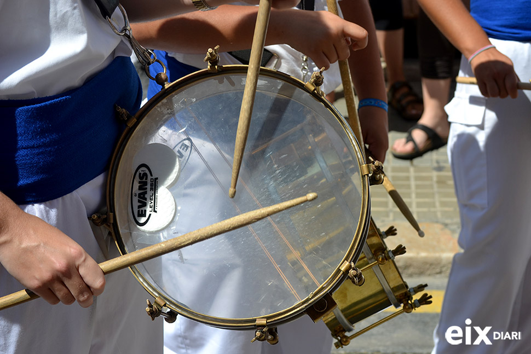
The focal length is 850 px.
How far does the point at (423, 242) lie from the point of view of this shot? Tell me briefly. It's about 2.29 m away.
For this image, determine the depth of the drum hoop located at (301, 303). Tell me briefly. That's 1.16 m.
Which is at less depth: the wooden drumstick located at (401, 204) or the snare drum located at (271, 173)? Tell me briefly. Pretty sure it's the snare drum.
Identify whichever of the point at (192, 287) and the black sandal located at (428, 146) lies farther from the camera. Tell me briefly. Probably the black sandal located at (428, 146).
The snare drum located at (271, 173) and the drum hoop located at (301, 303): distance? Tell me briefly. Estimated: 0.19 m.
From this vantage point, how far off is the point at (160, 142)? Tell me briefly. Depth: 1.21 m.
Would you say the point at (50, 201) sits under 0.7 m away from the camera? no
